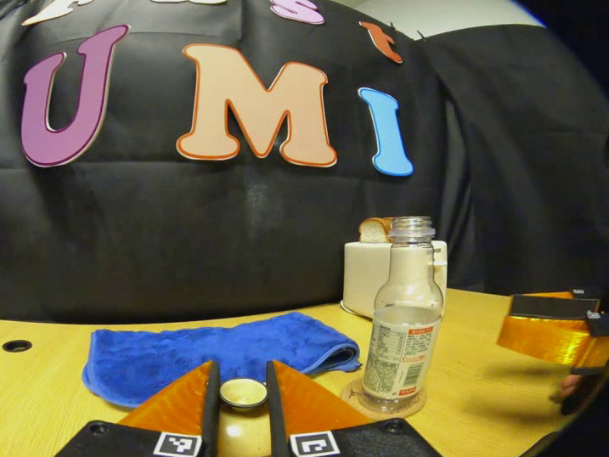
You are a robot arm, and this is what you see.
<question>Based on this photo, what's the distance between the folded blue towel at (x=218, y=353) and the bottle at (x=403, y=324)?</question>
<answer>205 millimetres.</answer>
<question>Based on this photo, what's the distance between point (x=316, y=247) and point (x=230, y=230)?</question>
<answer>187 millimetres.</answer>
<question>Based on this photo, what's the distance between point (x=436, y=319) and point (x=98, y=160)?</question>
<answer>538 millimetres.</answer>
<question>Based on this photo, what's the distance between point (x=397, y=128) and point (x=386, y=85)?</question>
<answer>178 millimetres.</answer>
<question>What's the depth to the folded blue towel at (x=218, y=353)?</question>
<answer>266 millimetres.</answer>
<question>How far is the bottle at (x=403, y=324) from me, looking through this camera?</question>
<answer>189 millimetres.</answer>
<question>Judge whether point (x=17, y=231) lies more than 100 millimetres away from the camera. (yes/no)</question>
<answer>Yes.</answer>
